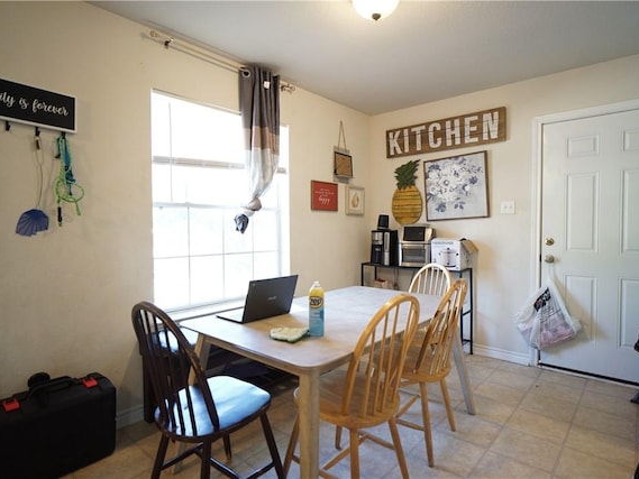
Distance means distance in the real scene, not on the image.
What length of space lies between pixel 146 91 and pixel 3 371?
1.73 m

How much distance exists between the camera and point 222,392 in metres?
1.56

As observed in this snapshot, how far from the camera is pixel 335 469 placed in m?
1.78

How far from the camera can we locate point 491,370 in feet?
9.80

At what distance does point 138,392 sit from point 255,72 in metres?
2.41

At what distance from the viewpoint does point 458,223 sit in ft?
11.4

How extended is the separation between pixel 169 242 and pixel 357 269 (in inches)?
82.2

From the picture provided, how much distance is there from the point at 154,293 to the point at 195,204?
69 centimetres

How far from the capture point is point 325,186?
11.4ft

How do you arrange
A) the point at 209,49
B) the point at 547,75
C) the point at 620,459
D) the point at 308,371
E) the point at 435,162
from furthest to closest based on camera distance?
the point at 435,162
the point at 547,75
the point at 209,49
the point at 620,459
the point at 308,371

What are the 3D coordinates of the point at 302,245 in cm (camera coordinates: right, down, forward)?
(-16, 5, 328)

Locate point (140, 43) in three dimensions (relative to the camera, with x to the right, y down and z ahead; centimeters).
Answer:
(-111, -122, 220)

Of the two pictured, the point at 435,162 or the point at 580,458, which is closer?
the point at 580,458

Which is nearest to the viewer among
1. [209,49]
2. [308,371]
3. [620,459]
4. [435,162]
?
[308,371]

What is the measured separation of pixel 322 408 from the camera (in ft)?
4.70

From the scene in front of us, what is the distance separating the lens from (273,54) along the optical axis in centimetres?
258

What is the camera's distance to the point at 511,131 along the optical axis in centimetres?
315

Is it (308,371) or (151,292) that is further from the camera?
(151,292)

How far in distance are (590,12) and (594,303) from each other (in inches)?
81.4

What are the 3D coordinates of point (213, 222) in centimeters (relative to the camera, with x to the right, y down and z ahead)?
(-81, -13, 271)

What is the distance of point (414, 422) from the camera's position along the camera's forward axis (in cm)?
221

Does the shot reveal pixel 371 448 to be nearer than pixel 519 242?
Yes

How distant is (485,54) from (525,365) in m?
2.58
